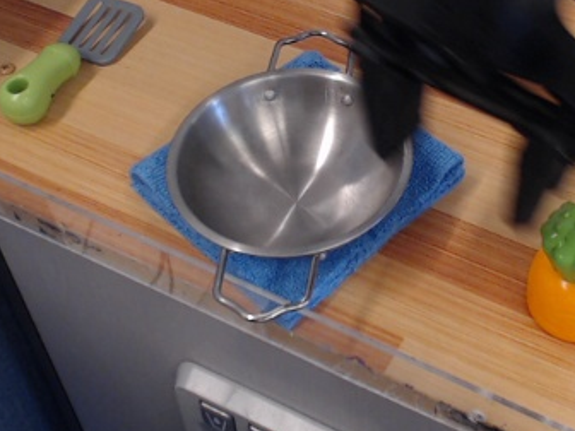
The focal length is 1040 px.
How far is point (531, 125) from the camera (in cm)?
33.5
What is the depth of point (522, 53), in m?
0.33
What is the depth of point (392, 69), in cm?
36.1
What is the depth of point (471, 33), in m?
0.33
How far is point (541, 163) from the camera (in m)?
0.34
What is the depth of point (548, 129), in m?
0.33
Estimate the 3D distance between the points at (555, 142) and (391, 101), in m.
0.07
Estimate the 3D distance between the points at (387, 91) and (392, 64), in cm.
1.1
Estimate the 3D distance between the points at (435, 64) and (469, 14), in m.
0.04
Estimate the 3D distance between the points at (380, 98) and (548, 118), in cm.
6.4
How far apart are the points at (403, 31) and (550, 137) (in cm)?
6.9
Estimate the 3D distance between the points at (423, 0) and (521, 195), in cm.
7.4
